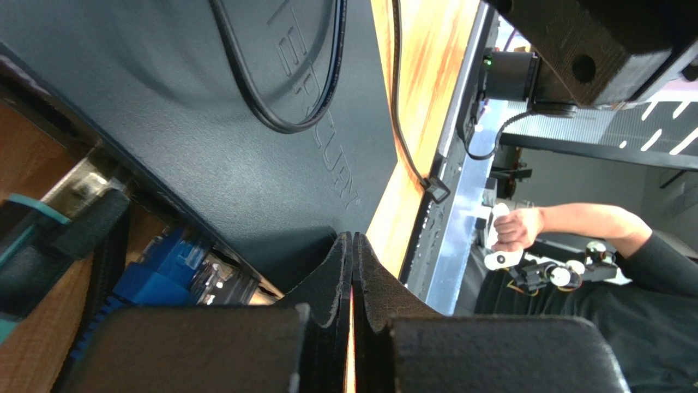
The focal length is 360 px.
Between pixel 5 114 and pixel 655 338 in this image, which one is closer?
pixel 5 114

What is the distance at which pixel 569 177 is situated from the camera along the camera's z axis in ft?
15.194

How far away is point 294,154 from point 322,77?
27 mm

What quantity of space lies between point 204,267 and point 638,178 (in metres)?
5.488

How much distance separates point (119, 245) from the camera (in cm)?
9.1

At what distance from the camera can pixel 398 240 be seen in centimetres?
32.9

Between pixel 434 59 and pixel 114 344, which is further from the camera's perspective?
pixel 434 59

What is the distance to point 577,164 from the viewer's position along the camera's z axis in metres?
4.628

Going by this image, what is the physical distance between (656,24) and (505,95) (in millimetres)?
413

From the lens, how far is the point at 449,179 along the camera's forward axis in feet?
1.499

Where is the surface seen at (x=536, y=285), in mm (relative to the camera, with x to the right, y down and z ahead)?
(465, 219, 896)

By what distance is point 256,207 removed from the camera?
9.6 centimetres

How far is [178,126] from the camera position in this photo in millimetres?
70

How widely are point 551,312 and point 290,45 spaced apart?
3.310 ft

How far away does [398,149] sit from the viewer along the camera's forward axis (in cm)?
27.4

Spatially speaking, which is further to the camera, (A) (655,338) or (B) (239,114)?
(A) (655,338)

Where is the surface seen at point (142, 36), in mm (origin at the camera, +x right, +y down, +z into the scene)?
(-36, -28, 60)

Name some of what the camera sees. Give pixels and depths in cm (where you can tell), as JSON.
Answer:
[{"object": "blue plug", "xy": [168, 266], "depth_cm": 8.5}, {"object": "thin black cable", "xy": [263, 111]}]
